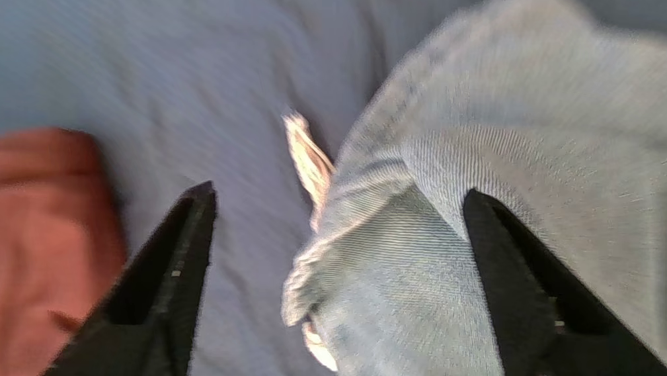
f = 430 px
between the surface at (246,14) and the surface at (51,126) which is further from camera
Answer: surface at (51,126)
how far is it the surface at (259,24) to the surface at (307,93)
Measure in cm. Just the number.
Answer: 5.6
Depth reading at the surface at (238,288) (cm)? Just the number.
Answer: 33.7
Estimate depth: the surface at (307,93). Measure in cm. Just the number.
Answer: 29.8
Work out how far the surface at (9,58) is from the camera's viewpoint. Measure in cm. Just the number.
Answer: 33.1
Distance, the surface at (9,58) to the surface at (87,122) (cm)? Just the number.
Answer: 8.4
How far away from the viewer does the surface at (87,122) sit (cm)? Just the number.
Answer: 33.3
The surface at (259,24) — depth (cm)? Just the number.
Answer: 29.1
